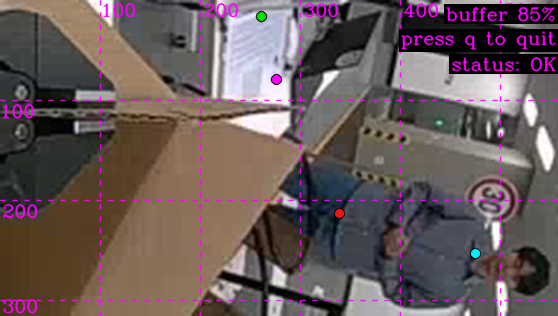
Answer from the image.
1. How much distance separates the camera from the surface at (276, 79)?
4.7 feet
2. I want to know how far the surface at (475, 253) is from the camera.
7.9 feet
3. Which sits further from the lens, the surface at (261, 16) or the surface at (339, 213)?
The surface at (339, 213)
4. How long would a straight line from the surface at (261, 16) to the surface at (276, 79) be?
0.8 feet
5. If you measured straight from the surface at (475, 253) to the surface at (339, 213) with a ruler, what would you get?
2.1 feet
